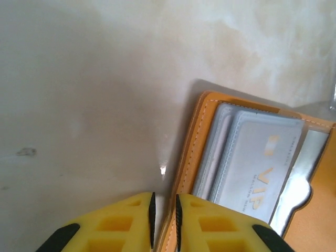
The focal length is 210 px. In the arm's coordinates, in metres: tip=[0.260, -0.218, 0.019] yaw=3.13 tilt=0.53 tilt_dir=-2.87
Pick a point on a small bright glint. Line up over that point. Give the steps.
Small bright glint: pixel (163, 170)
Going straight down, the gripper lands at: (159, 195)
Gap right in the picture ≈ 0.002 m
Gap up in the picture ≈ 0.014 m
Picture right, in the arm's axes = (cos(yaw), sin(yaw)) = (cos(3.13), sin(3.13)) = (-1.000, 0.012)
Picture up, in the arm's axes = (-sin(yaw), cos(yaw)) = (-0.012, -1.000)
Move = gap right * picture right + gap up * picture up = 0.002 * (-1.000, 0.012) + 0.014 * (-0.012, -1.000) = (-0.002, -0.014) m
Goal = tip + move = (0.260, -0.218) + (-0.002, -0.014) = (0.258, -0.232) m
Distance to move = sqrt((-0.002)^2 + (-0.014)^2) = 0.014 m
Lined up before moving (within 0.02 m)? 0.014 < 0.02, so yes
